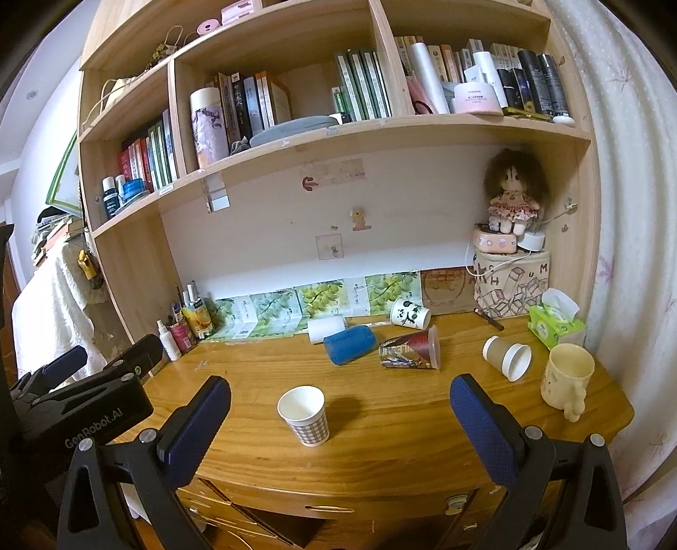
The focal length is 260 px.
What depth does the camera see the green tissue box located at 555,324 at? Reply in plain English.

The estimated depth of the green tissue box located at 555,324 from the camera is 408 millimeters.

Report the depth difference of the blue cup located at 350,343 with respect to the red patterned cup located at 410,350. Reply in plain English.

The difference in camera distance, the blue cup located at 350,343 minus the red patterned cup located at 410,350, is 87 millimeters.

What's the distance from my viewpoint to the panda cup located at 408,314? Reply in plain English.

Relative to the camera, the panda cup located at 408,314 sits at a depth of 621 millimeters.

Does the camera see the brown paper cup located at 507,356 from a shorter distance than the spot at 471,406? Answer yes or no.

no

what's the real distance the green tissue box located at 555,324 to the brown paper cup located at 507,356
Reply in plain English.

From the green tissue box located at 555,324 to the brown paper cup located at 507,356 it is 160 millimeters.

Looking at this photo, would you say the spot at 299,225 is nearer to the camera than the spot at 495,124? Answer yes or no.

no

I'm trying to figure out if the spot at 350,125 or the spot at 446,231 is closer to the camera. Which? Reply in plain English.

Between the spot at 446,231 and the spot at 350,125, the nearer to the camera turns out to be the spot at 350,125.

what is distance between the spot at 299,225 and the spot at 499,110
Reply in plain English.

The actual distance between the spot at 299,225 and the spot at 499,110 is close to 572 millimeters.

